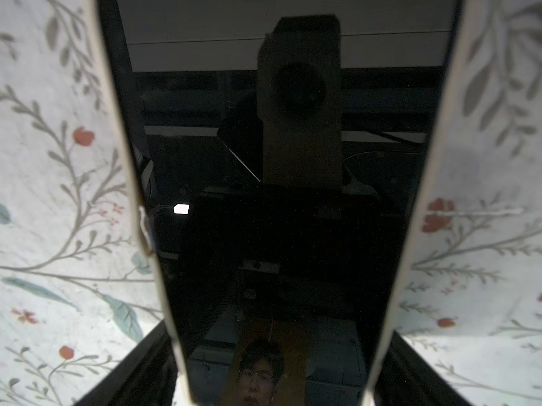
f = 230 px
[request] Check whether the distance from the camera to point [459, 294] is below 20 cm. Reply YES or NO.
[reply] YES.
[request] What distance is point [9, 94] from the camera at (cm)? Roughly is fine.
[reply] Depth: 7 cm.
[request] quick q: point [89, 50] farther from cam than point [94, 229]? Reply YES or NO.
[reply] NO.
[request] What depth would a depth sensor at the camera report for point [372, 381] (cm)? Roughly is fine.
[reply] 8 cm or so.
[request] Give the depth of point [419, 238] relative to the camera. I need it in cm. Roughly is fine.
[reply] Maybe 8 cm.
